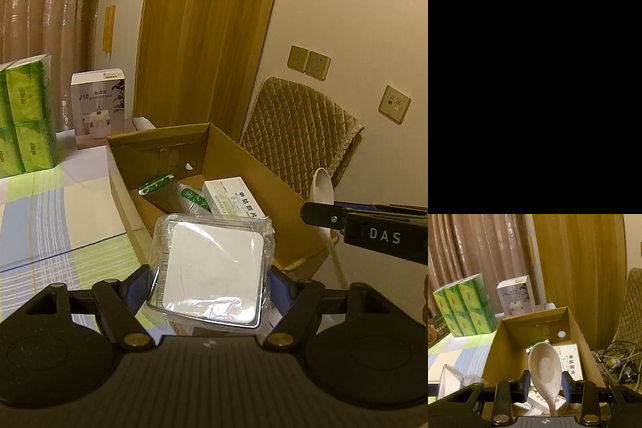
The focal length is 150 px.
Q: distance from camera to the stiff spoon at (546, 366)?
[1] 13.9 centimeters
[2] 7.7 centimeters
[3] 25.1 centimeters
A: 1
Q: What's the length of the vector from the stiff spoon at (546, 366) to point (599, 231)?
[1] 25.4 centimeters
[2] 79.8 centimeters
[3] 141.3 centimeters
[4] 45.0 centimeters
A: 2
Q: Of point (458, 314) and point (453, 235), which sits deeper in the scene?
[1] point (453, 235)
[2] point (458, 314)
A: 1
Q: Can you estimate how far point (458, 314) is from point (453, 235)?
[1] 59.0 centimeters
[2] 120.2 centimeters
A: 2
